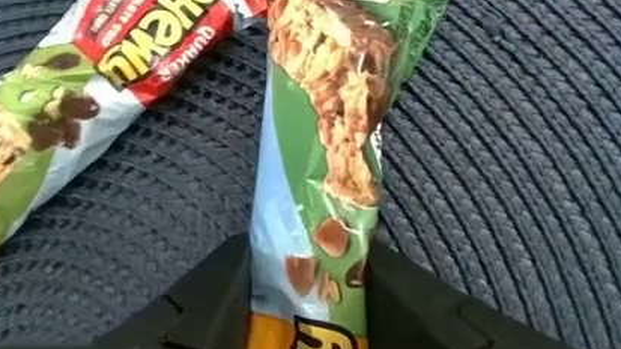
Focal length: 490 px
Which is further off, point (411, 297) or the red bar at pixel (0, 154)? The more distant is the red bar at pixel (0, 154).
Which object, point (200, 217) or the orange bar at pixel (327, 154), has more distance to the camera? Point (200, 217) is the more distant one.
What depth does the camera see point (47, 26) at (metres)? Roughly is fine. Approximately 0.13 m.
